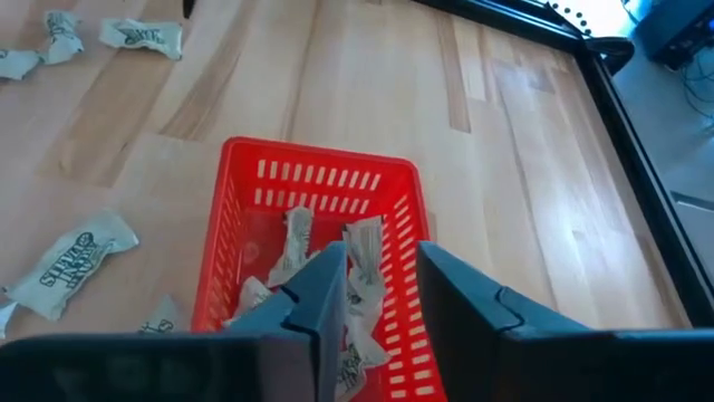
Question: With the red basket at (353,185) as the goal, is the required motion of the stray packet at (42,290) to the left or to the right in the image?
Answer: Right.

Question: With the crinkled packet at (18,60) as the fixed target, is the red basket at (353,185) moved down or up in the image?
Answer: Up.

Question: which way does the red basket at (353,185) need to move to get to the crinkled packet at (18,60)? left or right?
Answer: Left.

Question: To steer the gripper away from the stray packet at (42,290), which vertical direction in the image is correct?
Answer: Up.

